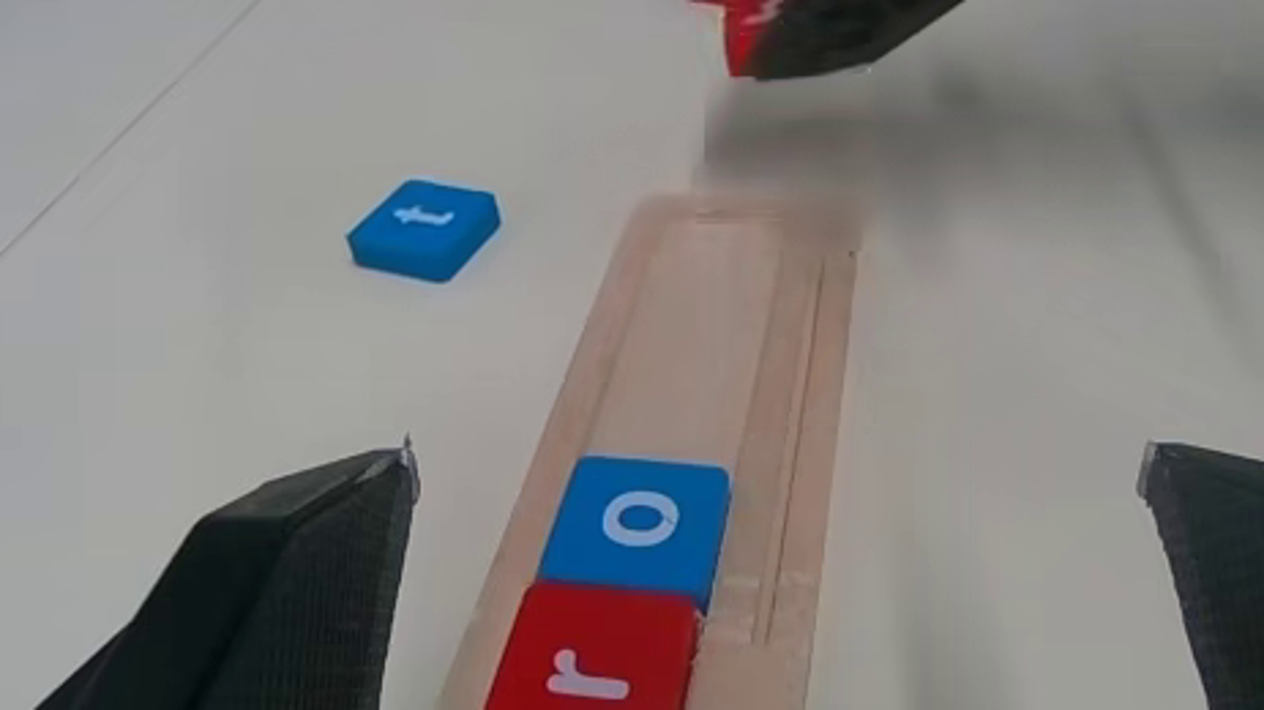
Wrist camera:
From the image, the width of the block at 427,230 is estimated at 3.7 centimetres.
From the camera's viewpoint, the farther of the block at 427,230 and the wooden tray is the block.
The real-world width of the blue tile at 637,520 is close to 3.4 centimetres.
